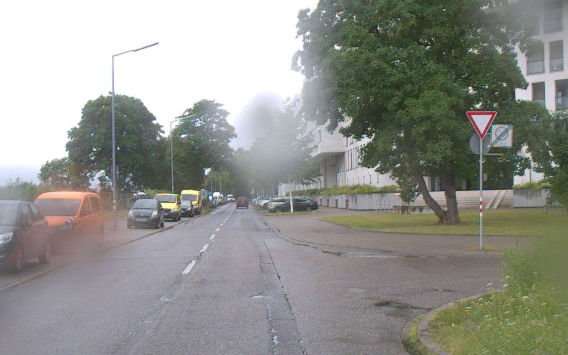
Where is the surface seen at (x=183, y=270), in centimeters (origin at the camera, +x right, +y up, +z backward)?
(-215, -190, -1525)

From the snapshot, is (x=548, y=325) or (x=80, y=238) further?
(x=80, y=238)

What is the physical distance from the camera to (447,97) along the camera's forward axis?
28.6 meters

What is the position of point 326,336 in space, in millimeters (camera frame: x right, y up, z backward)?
(478, -1720, -8098)

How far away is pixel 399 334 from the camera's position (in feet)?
27.1

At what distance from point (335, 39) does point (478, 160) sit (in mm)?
7988

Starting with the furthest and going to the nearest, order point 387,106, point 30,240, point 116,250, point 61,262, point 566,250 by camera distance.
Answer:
point 387,106 > point 116,250 > point 61,262 > point 30,240 > point 566,250

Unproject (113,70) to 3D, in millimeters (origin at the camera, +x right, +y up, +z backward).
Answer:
(-8614, 5135, -36079)

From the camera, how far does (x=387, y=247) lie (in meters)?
21.5

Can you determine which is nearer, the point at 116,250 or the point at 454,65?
the point at 116,250

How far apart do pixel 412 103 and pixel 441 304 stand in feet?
61.5

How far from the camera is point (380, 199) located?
62.5 meters

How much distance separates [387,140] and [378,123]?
2.39 metres

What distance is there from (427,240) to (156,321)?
15251 millimetres

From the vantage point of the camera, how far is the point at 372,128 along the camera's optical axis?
30995 mm

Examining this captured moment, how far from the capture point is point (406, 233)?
86.4ft

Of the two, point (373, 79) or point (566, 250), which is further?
point (373, 79)

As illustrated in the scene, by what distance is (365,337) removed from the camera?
7922 mm

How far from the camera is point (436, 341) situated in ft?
25.1

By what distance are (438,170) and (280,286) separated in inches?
818

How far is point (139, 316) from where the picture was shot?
9.43 meters

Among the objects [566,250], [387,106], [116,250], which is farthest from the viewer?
[387,106]

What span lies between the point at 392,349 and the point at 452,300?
345 centimetres
